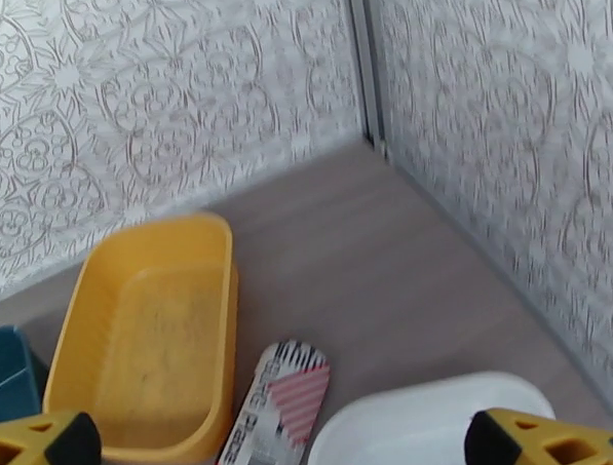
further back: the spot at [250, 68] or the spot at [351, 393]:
The spot at [250, 68].
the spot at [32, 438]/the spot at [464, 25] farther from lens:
The spot at [464, 25].
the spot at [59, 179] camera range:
47.2 centimetres.
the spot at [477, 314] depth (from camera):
35.8 centimetres.
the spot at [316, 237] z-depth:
46.2 centimetres.
